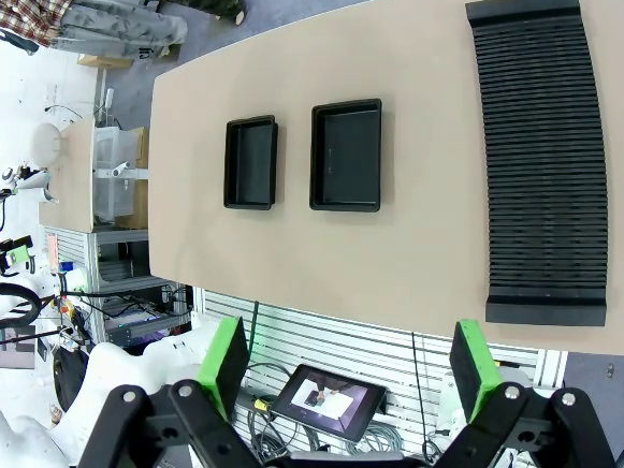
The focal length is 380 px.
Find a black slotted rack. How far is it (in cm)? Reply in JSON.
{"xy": [540, 105], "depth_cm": 48.7}
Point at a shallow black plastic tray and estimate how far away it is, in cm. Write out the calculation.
Position in the image: (347, 129)
Edge pixels: (344, 210), (346, 102)
Apparent span = √((346 − 344)² + (210 − 102)²) = 108 px
True span ≈ 18.9 cm
Depth = focal length × true span / apparent span = 380 × 18.9 / 108 = 66.5 cm
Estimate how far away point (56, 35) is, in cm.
158.5
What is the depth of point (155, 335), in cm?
234.1
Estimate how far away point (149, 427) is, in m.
0.09
